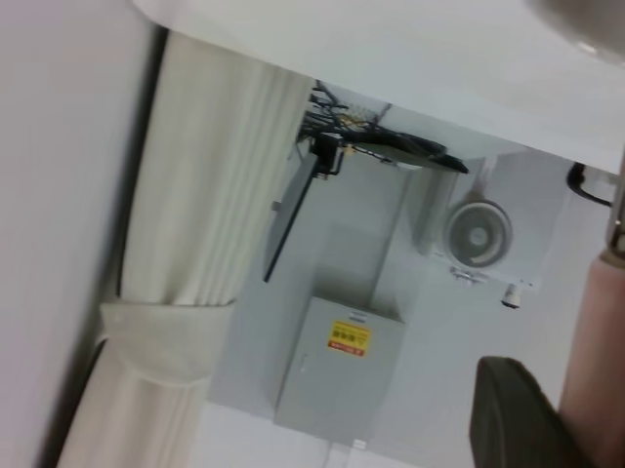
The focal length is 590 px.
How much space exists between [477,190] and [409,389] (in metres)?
1.330

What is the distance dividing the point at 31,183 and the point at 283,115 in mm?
369

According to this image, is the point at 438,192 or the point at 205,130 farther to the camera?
the point at 438,192

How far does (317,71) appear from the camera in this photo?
0.677 m

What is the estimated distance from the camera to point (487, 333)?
358.1 centimetres

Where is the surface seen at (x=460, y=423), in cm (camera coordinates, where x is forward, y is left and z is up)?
(363.1, -92.9, -112.4)

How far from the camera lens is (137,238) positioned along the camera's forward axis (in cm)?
79.4

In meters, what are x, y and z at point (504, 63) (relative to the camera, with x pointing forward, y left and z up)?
(0.431, -0.142, 0.126)

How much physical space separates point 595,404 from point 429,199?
3.544 m

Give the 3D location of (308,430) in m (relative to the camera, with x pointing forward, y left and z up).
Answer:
(3.754, -0.006, -1.208)

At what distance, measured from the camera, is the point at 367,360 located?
3.686 m

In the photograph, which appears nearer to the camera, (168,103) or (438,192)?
(168,103)

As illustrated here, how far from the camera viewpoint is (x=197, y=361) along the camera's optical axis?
838mm

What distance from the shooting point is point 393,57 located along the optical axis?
0.515 metres

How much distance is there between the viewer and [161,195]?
77.7 centimetres

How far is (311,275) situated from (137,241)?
2.967 metres

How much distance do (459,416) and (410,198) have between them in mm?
1362

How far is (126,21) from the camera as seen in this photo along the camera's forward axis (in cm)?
67.2

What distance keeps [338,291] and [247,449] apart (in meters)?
1.182

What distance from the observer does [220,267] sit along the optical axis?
32.58 inches
